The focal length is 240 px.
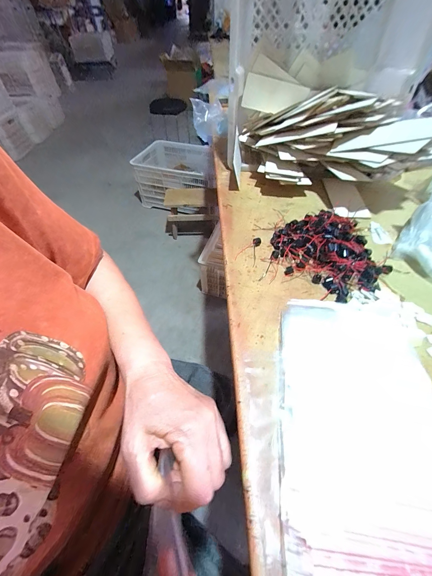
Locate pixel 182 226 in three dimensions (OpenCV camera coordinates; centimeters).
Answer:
(-21.6, -39.9, 156.8)

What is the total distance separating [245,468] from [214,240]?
3.846 feet

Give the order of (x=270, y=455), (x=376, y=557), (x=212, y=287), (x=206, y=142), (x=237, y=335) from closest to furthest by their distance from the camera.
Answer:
(x=376, y=557) → (x=270, y=455) → (x=237, y=335) → (x=212, y=287) → (x=206, y=142)

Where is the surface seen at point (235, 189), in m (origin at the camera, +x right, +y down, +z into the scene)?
(0.043, -0.217, 0.533)

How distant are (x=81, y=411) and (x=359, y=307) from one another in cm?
33.4

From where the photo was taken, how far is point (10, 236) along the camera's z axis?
7.70 inches

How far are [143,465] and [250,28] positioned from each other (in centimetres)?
85.0

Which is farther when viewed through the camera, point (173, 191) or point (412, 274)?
point (173, 191)

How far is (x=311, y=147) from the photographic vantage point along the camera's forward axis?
465 mm

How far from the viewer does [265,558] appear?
175 millimetres

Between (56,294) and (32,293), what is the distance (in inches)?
0.97

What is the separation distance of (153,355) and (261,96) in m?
0.741

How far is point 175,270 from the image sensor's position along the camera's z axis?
4.758 ft

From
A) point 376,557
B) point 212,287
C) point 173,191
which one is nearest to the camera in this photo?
point 376,557

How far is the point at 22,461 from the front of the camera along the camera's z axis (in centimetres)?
17.9

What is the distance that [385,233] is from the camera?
1.392 ft

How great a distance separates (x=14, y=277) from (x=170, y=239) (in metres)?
1.448

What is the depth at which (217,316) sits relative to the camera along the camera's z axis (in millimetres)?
1217

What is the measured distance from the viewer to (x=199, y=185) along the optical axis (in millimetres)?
1512

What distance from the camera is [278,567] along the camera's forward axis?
0.563 ft

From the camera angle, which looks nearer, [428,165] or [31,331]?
[31,331]

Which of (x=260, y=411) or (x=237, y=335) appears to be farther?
(x=237, y=335)

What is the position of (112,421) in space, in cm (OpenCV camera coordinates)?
(-11.6, 15.0, 26.9)
